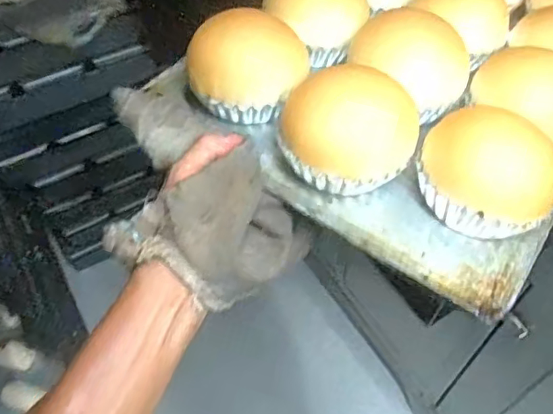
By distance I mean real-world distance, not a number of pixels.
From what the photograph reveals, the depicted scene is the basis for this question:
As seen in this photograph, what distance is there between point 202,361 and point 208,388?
6.1 cm

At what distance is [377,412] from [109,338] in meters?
1.11

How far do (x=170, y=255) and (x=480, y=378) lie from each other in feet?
3.30

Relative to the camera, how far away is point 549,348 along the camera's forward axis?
101.9 centimetres

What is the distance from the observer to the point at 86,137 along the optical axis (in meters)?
1.22

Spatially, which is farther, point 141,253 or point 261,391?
point 261,391

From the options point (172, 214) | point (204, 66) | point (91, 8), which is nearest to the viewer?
point (172, 214)

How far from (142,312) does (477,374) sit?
100.4cm

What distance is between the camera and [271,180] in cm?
40.0

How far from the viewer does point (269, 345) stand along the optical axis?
131.6 centimetres

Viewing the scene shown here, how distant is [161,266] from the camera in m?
0.36

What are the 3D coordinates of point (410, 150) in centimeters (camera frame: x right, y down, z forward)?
(9.5, -4.0, 37.4)

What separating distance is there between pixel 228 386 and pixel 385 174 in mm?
1022

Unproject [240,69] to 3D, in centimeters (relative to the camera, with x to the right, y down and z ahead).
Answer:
(-2.7, -10.3, 39.5)

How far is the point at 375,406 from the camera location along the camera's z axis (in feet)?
4.34

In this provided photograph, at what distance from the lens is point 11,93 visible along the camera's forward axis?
102.5 cm

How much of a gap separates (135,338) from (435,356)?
3.401 ft

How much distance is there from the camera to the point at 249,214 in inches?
14.61

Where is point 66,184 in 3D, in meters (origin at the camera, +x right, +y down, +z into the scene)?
(-0.488, -0.053, 1.252)

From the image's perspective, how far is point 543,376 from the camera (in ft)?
3.37

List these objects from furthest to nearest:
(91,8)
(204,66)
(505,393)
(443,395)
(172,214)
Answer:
(443,395) > (505,393) > (91,8) > (204,66) > (172,214)

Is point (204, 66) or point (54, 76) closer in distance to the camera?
point (204, 66)
